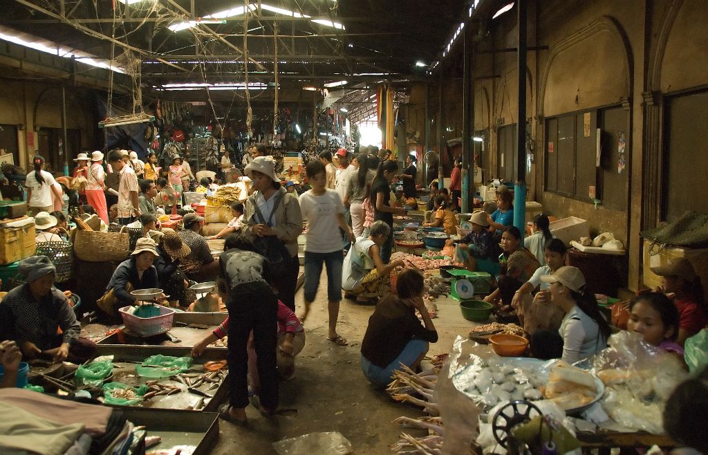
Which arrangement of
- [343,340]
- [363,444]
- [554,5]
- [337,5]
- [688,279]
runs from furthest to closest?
1. [337,5]
2. [554,5]
3. [343,340]
4. [688,279]
5. [363,444]

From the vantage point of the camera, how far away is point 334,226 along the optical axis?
601 cm

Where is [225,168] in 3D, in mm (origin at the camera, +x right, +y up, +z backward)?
(-4375, 2006, -19609)

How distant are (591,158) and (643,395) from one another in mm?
7384

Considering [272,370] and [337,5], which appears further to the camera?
[337,5]

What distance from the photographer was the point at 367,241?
23.4 ft

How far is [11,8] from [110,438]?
16.3 metres

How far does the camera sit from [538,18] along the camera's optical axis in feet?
41.4

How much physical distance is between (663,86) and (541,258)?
262 centimetres

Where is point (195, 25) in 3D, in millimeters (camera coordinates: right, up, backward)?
(-3203, 4068, -11664)

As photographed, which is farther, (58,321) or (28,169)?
(28,169)

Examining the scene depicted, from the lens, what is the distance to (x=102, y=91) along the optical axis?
22.4m

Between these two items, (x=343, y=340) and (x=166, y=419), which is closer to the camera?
(x=166, y=419)

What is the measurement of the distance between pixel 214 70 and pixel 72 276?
60.9ft

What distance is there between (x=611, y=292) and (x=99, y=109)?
65.6 ft

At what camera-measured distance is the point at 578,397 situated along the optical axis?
11.0 feet

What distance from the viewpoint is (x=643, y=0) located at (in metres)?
7.56

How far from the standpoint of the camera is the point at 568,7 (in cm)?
1065

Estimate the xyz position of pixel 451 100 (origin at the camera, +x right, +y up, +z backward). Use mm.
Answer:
(4032, 5265, -23984)

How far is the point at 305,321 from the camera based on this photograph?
6914 mm

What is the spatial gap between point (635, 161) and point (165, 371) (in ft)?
21.6

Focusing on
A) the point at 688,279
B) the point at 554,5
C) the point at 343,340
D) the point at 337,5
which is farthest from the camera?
the point at 337,5

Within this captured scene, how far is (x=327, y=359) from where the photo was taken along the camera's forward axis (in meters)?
5.71
